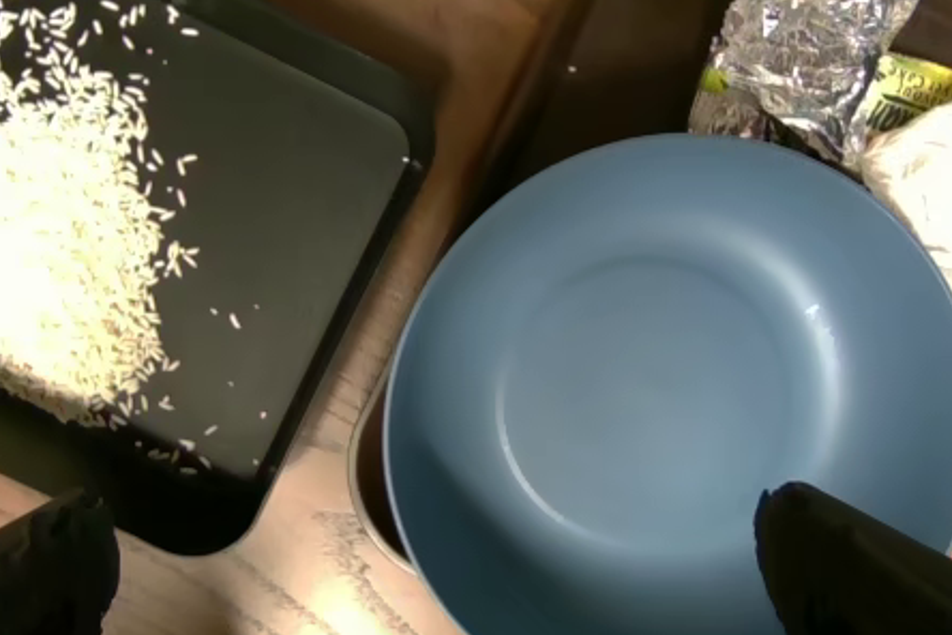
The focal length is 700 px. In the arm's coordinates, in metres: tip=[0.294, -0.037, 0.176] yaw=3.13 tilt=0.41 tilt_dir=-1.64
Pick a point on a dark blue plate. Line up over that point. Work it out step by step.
Dark blue plate: pixel (687, 344)
Going straight down, the gripper lands at: (417, 359)
Gap right in the picture ~ 0.108 m
Gap up in the picture ~ 0.001 m
Picture right, in the arm's axes = (cos(yaw), sin(yaw)) = (cos(3.13), sin(3.13)) = (-1.000, 0.012)
Picture up, in the arm's axes = (-sin(yaw), cos(yaw)) = (-0.012, -1.000)
Move = gap right * picture right + gap up * picture up = 0.108 * (-1.000, 0.012) + 0.001 * (-0.012, -1.000) = (-0.108, 0.000) m
Target = tip + move = (0.294, -0.037) + (-0.108, 0.000) = (0.186, -0.037) m
Length of the move = sqrt((-0.108)**2 + 0.000**2) = 0.108 m
Lined up already (within 0.02 m)? 0.108 >= 0.02, so no
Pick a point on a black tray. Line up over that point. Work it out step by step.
Black tray: pixel (301, 119)
Going straight down, the gripper lands at: (417, 359)
Gap right in the picture ~ -0.046 m
Gap up in the picture ~ 0.087 m
Picture right, in the arm's axes = (cos(yaw), sin(yaw)) = (cos(3.13), sin(3.13)) = (-1.000, 0.012)
Picture up, in the arm's axes = (-sin(yaw), cos(yaw)) = (-0.012, -1.000)
Move = gap right * picture right + gap up * picture up = -0.046 * (-1.000, 0.012) + 0.087 * (-0.012, -1.000) = (0.045, -0.088) m
Target = tip + move = (0.294, -0.037) + (0.045, -0.088) = (0.339, -0.125) m
Length of the move = sqrt(0.045**2 + (-0.088)**2) = 0.099 m
Lined up already (within 0.02 m)? 0.099 >= 0.02, so no
